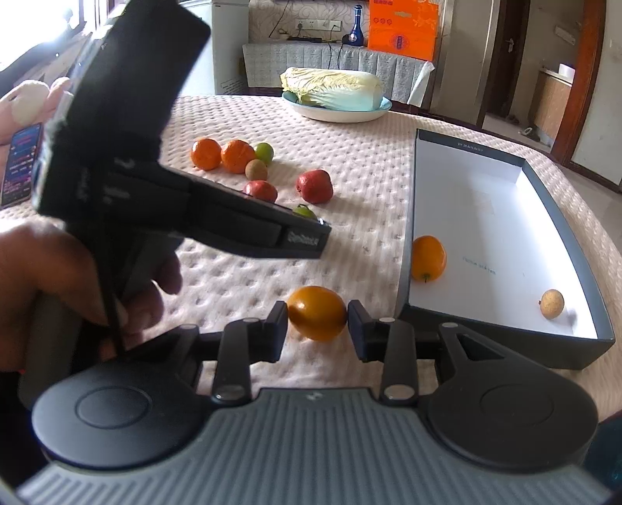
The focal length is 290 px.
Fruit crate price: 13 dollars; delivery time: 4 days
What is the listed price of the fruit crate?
The fruit crate is priced at 13 dollars.
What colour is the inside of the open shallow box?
White
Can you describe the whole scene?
A black gripper is closed around a small yellow-orange fruit above a table with a pale, textured cover. Other fruits, a plate holding a leafy cabbage and an open box are on the table. A hand holds a second dark device on the left, and a room with a doorway is visible behind.
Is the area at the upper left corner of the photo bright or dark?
Very bright, almost washed out
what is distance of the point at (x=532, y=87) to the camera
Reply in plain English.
The point at (x=532, y=87) sits 91.0 inches from the camera.
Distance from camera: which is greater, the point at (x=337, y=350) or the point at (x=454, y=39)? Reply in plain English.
Checking the point at (x=337, y=350) against the point at (x=454, y=39), the farther from the camera turns out to be the point at (x=454, y=39).
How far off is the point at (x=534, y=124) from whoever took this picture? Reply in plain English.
The camera sees the point at (x=534, y=124) at a depth of 95.1 inches.
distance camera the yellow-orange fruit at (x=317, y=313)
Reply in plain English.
The distance between the lens and the yellow-orange fruit at (x=317, y=313) is 5.0 inches.
